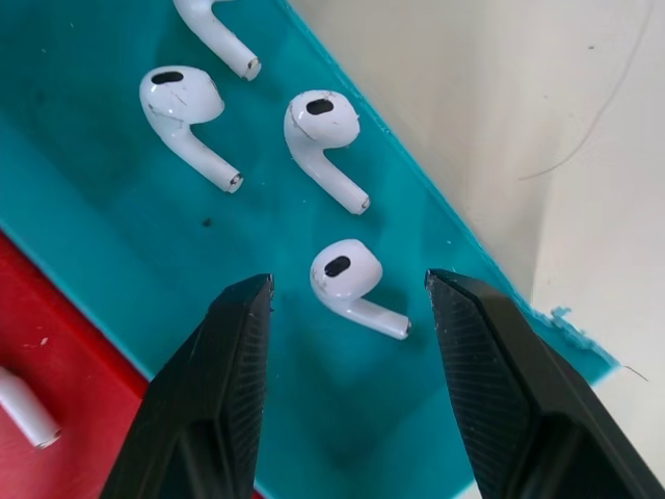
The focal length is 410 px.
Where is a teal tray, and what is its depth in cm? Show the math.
Pixel: (139, 239)
Edge pixels: (123, 352), (371, 110)
Size in pixels = sqrt((371 - 123)**2 + (352 - 110)**2) = 347 px
Real size ~ 9.1 cm
Distance = focal length * real size / size in pixels = 410 * 9.1 / 347 = 10.8 cm
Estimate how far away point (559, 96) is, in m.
0.126
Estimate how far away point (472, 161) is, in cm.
12.6
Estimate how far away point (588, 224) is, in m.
0.131
